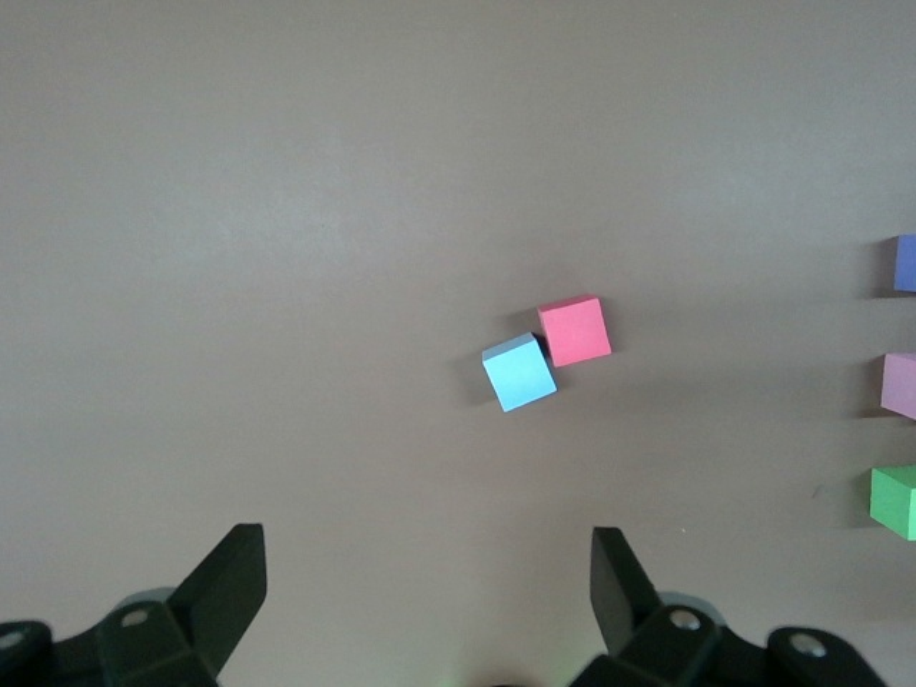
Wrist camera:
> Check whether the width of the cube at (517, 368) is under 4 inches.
Yes.
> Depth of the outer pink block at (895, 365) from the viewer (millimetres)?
611 millimetres.
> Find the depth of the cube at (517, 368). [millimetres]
577 millimetres.
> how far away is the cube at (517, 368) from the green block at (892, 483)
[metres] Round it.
0.45 metres.
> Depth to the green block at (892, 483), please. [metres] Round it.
0.62 metres.
